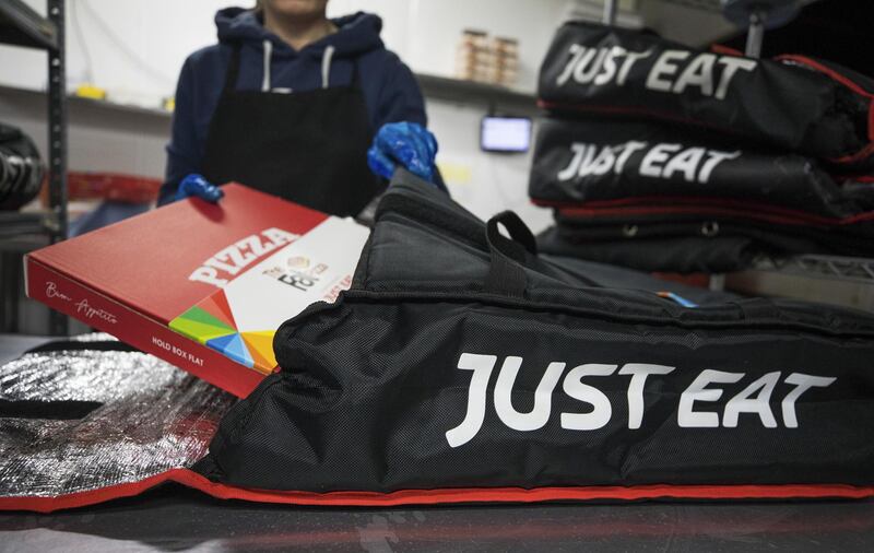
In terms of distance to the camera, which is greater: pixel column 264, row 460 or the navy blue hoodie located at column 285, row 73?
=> the navy blue hoodie located at column 285, row 73
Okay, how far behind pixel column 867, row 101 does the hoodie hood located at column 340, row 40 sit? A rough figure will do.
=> about 0.32m
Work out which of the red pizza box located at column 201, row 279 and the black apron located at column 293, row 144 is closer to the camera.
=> the red pizza box
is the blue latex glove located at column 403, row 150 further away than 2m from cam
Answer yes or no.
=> no
